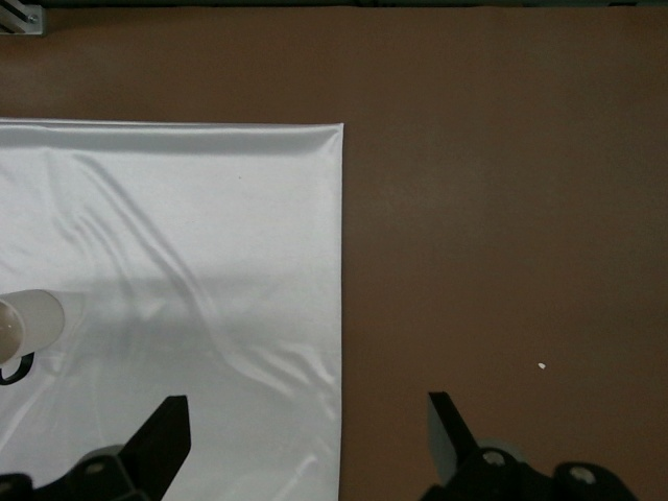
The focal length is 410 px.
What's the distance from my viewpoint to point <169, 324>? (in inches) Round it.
Around 23 inches
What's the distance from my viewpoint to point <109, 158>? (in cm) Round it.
Around 58 centimeters
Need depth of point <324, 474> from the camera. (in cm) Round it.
Around 60 centimeters
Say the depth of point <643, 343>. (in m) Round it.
Around 0.60 meters
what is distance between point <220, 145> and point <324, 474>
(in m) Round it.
Around 0.51 meters
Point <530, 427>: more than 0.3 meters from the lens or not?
Yes
